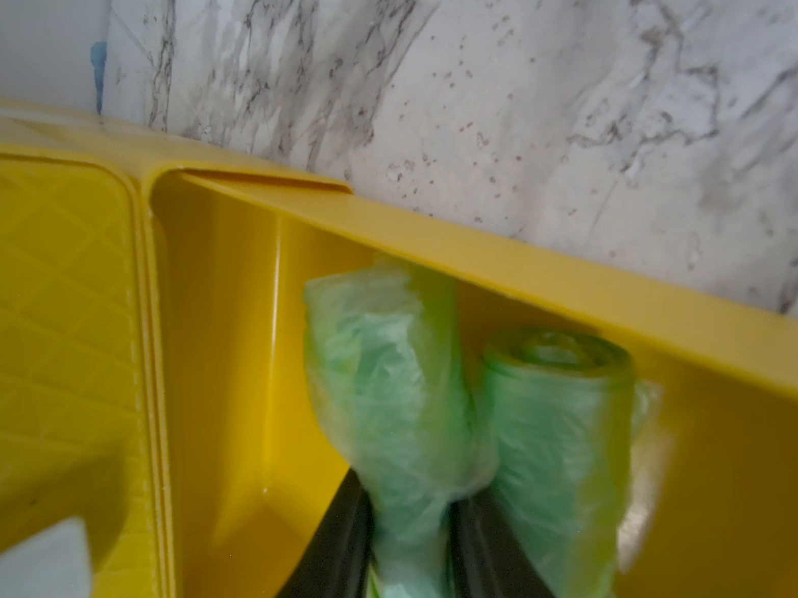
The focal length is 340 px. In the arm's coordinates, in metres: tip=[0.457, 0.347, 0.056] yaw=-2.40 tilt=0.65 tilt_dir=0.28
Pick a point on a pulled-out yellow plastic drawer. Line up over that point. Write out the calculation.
Pulled-out yellow plastic drawer: pixel (772, 462)
Where the gripper would land: (468, 415)
Error right in the picture ≈ 0.080 m
Error up in the picture ≈ 0.013 m, ignoring height (the point only appears below the landing spot because of the viewpoint)
Picture right, in the arm's axes = (cos(yaw), sin(yaw)) = (cos(-2.40), sin(-2.40)) = (-0.737, -0.675)
Picture up, in the arm's axes = (-sin(yaw), cos(yaw)) = (0.675, -0.737)
Move = error right * picture right + error up * picture up = 0.080 * (-0.737, -0.675) + 0.013 * (0.675, -0.737) = (-0.050, -0.064) m
Target = tip + move = (0.457, 0.347) + (-0.050, -0.064) = (0.407, 0.283) m
Distance to move = sqrt((-0.050)^2 + (-0.064)^2) = 0.081 m
Already lined up (within 0.02 m)? 0.081 >= 0.02, so no
